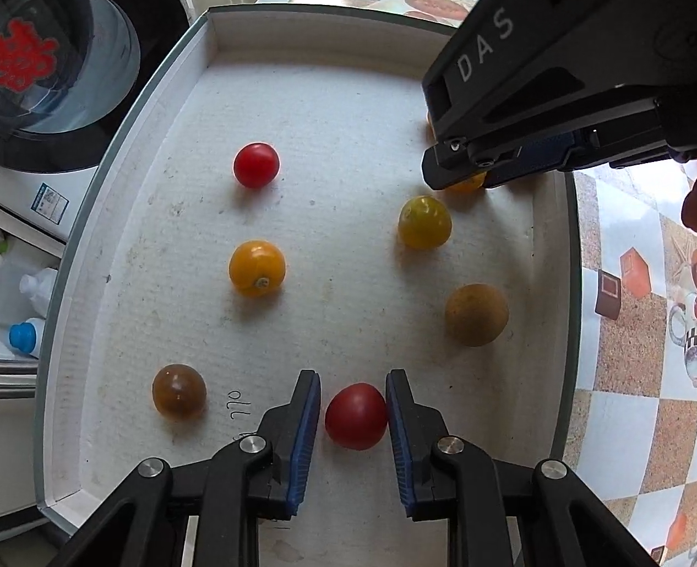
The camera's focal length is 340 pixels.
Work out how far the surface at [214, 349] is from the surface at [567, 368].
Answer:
Around 14 centimeters.
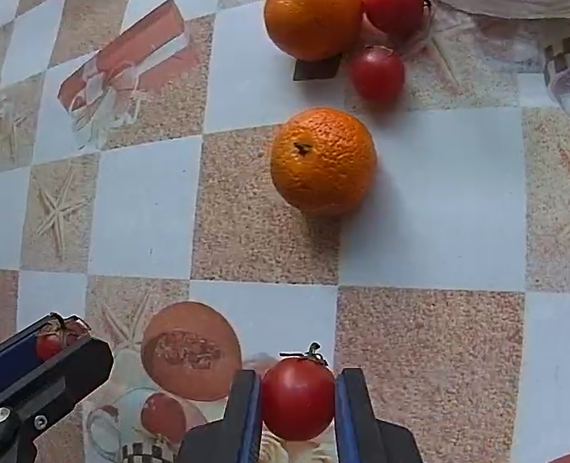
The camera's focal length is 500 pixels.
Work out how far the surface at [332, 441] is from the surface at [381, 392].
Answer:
Around 3 centimeters.
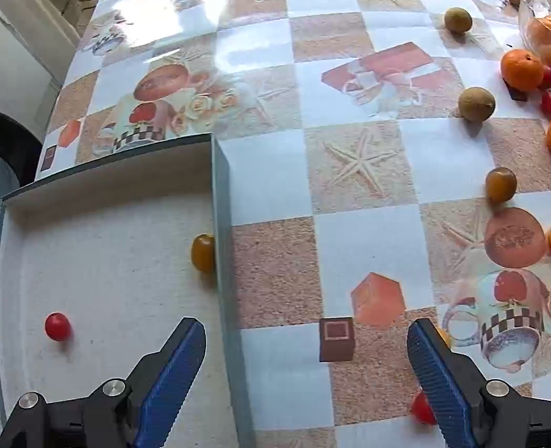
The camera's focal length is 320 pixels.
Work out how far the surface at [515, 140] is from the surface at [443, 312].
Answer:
Around 14 centimeters.
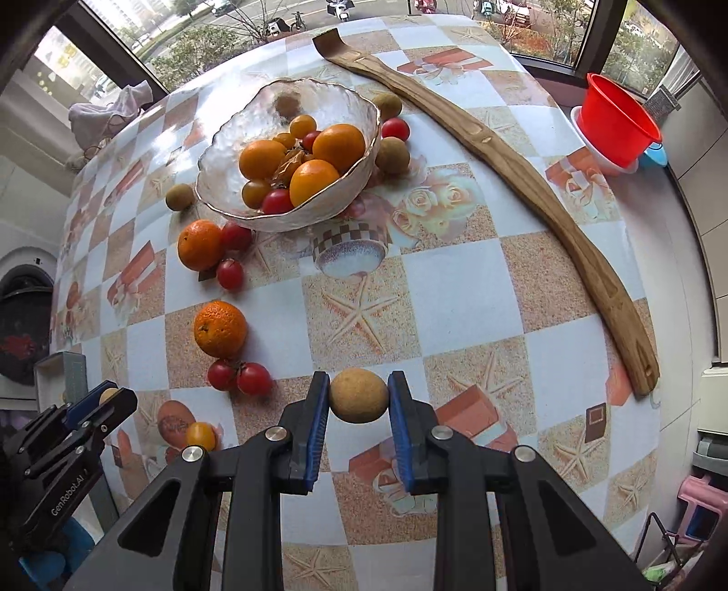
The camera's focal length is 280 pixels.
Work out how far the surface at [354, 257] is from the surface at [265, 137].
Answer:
Around 13 centimeters.
